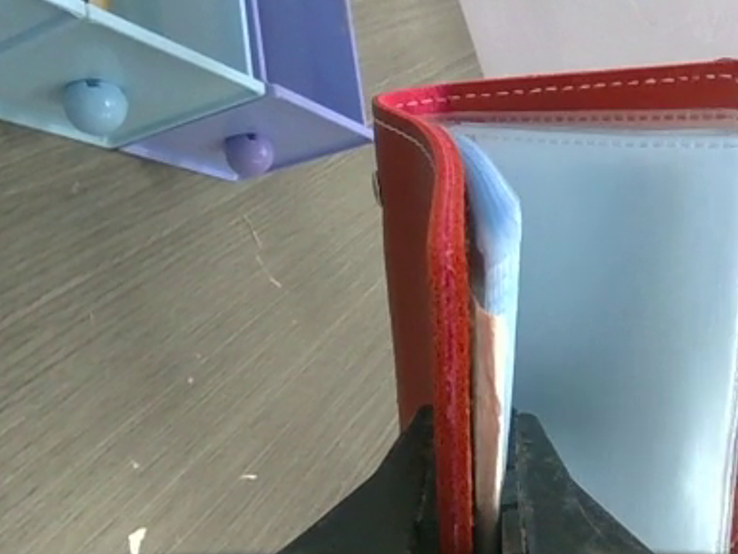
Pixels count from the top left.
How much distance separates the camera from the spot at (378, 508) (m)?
0.093 meters
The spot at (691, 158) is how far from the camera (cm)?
13.2 centimeters
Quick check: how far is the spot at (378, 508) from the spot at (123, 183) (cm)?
27.3 centimeters
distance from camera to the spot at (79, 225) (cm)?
31.8 centimeters
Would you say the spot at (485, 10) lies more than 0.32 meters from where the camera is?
yes
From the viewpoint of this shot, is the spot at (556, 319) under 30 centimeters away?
yes
